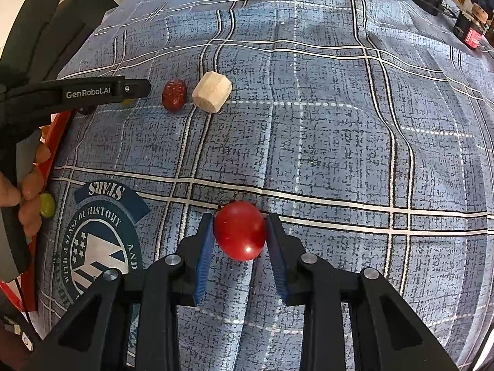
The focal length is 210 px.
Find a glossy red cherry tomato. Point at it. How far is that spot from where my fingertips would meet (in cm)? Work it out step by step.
Where the fingertips would meet: pixel (240, 223), depth: about 12.9 cm
Glossy red cherry tomato: pixel (239, 225), depth: about 10.7 cm
Ahead = object depth - fingertip depth = 10.7 - 12.9 = -2.2 cm
Right of the fingertips: about 0.0 cm
Down from the fingertips: about -0.5 cm
Total distance = sqrt(ahead^2 + right^2 + down^2) = sqrt((-2.2)^2 + 0.0^2 + (-0.5)^2) = 2.3 cm
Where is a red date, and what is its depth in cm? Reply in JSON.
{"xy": [175, 91], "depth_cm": 16.5}
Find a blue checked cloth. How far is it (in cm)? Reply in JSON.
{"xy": [359, 123], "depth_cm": 13.3}
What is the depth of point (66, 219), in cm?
15.9
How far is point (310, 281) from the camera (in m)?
0.069
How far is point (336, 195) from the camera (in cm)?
12.4
